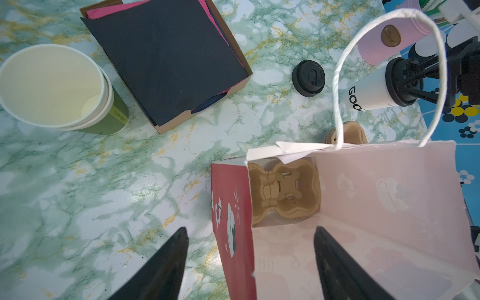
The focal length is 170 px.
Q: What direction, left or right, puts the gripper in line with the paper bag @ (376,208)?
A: Compared with the jaws, the paper bag @ (376,208) is off to the right.
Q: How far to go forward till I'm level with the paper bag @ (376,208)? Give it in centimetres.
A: Depth-wise, along the approach, the paper bag @ (376,208) lies in front of the fingers by 10.8 cm.
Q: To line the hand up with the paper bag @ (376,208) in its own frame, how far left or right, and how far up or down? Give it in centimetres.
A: The in-plane displacement from the gripper axis to the paper bag @ (376,208) amounts to 18.0 cm to the right and 9.7 cm down.
